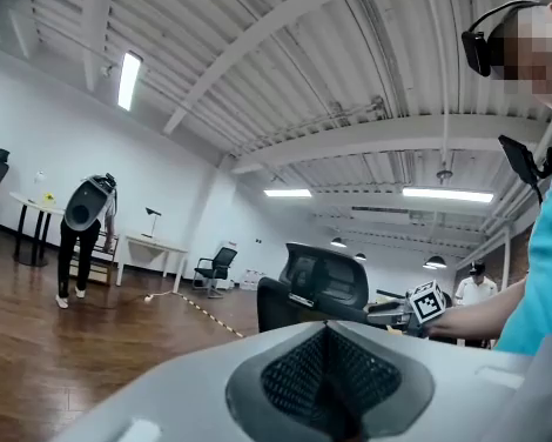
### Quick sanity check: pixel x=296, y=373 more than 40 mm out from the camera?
Yes

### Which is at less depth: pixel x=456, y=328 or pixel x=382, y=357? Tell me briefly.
I'd say pixel x=382, y=357.

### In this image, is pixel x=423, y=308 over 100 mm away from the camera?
Yes

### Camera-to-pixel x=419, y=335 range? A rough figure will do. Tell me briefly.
Roughly 276 mm from the viewpoint.

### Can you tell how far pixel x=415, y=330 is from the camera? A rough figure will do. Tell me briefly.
286 mm, roughly.

